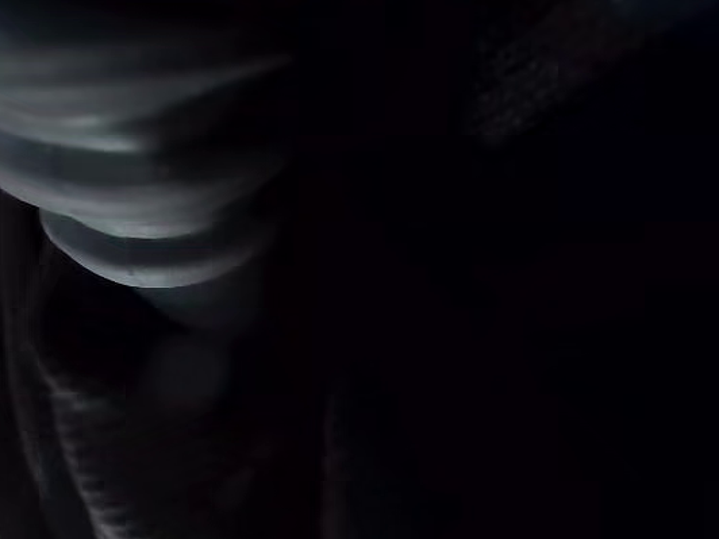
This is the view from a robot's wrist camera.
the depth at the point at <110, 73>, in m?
0.05 metres
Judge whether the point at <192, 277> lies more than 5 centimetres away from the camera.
yep
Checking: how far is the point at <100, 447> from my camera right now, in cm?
6 centimetres
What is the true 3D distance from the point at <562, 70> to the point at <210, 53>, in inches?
3 inches
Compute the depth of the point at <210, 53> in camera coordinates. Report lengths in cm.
4 centimetres
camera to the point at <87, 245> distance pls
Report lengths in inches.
2 inches
